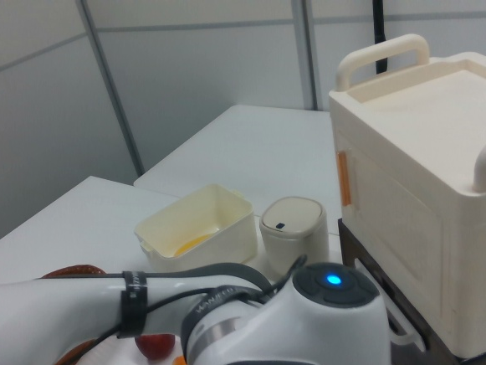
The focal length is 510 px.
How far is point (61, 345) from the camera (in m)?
0.444
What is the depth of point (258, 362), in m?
0.401
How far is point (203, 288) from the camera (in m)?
0.495
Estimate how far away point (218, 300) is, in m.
0.472
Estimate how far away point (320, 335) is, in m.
0.398
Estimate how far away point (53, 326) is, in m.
0.422
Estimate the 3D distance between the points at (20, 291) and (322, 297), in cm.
24.6
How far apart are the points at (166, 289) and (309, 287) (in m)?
0.153
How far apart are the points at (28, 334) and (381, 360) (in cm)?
28.3
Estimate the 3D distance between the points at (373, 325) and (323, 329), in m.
0.041
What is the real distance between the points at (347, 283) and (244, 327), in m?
0.093
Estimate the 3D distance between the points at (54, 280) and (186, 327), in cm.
12.9
